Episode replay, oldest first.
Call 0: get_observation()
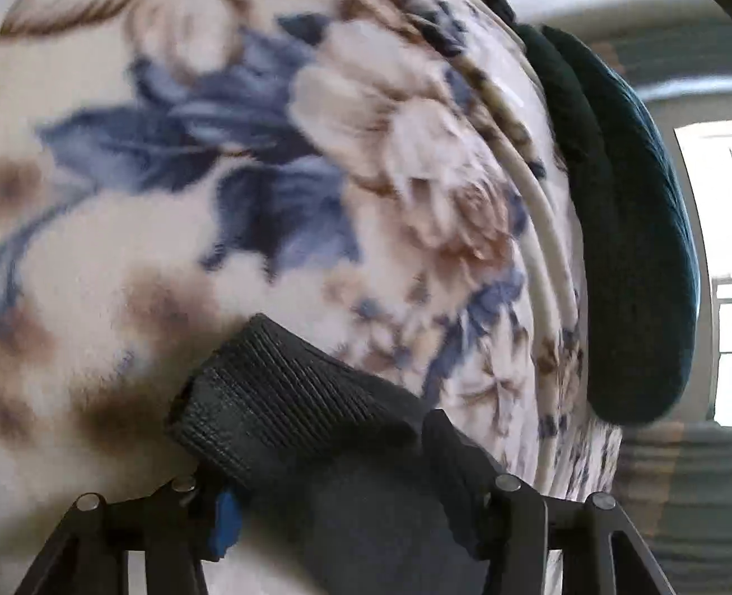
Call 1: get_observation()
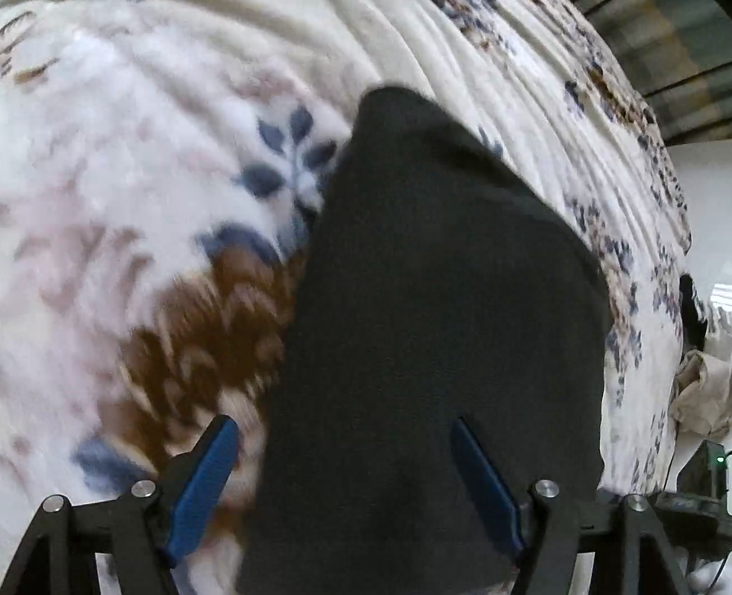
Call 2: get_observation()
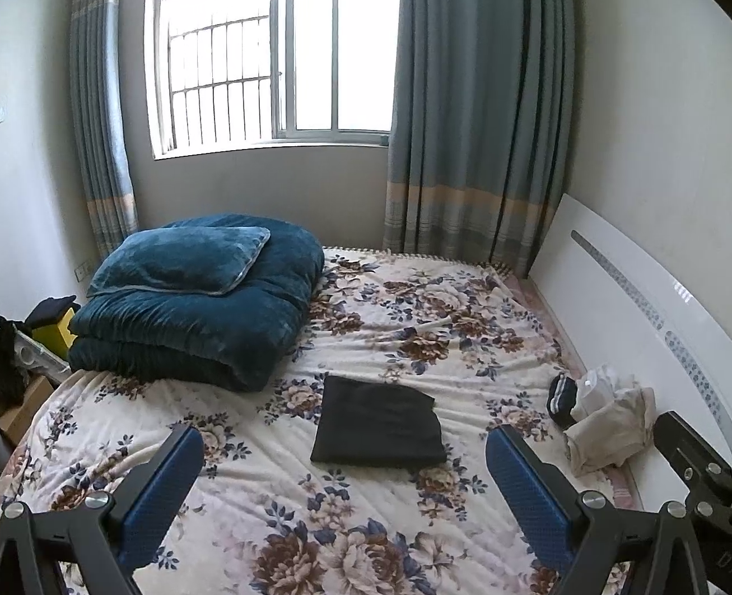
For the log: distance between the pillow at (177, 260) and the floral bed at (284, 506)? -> 81.1 centimeters.
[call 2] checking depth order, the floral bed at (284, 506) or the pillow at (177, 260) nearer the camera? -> The floral bed.
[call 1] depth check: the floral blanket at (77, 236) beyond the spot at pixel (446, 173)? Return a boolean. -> False
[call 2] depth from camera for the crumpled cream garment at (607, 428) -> 69.3 centimeters.
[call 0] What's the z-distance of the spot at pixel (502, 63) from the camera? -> 31.2 centimeters.
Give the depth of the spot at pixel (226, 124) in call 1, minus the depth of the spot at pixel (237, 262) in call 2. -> -86.0 centimeters.
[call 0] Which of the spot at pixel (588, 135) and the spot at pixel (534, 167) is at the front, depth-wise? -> The spot at pixel (534, 167).
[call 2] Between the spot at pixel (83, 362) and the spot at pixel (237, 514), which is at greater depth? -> The spot at pixel (83, 362).
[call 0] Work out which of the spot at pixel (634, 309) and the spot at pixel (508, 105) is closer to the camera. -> The spot at pixel (508, 105).
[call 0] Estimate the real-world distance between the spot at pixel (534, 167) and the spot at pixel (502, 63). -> 14.9 centimeters.
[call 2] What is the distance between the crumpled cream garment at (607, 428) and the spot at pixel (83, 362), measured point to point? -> 161.8 centimeters.
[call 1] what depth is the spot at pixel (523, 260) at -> 21.7 centimeters.
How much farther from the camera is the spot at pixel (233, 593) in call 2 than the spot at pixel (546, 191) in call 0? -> 11.2 centimeters.
